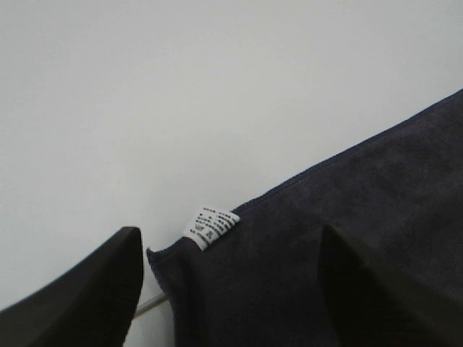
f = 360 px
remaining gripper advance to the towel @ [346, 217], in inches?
About 3.2 in
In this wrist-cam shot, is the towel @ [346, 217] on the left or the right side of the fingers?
Right
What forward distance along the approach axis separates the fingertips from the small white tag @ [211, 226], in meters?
About 0.085 m
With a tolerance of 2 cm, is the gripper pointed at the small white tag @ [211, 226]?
No
